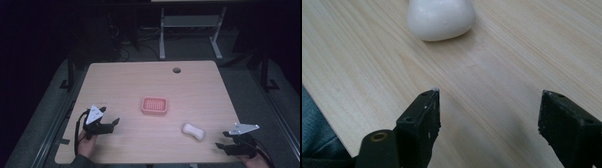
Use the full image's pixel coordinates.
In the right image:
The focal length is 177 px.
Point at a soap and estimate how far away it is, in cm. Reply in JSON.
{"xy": [439, 15], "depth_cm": 12.3}
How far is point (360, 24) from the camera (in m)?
0.153
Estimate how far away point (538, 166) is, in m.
0.114
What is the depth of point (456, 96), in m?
0.130
